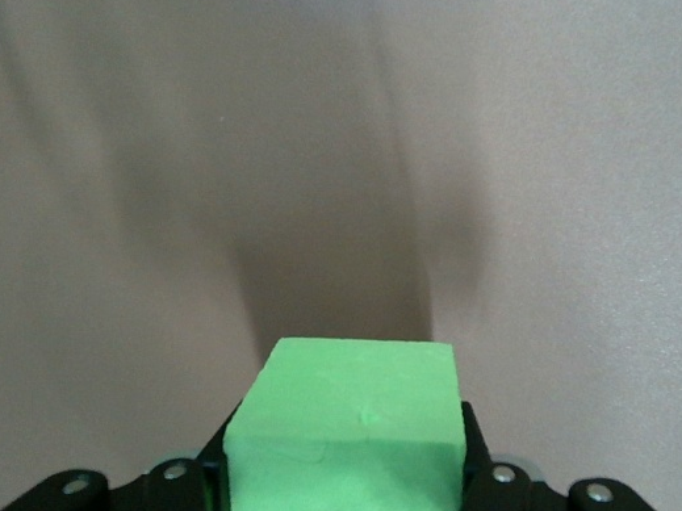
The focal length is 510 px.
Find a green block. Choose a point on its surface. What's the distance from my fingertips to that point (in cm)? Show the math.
Where the fingertips would meet: at (355, 441), depth ≈ 16.4 cm
Green block: at (344, 445), depth ≈ 11.7 cm
Forward = object depth − fingertip depth = 11.7 − 16.4 = -4.7 cm
Right of the fingertips ≈ 0.0 cm
Down from the fingertips ≈ -1.7 cm
Total distance = √(forward² + right² + down²) = √((-4.7)² + 0.0² + (-1.7)²) = 5.0 cm
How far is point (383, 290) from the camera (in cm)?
20.2
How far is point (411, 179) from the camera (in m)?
0.19
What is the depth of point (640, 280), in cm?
18.1
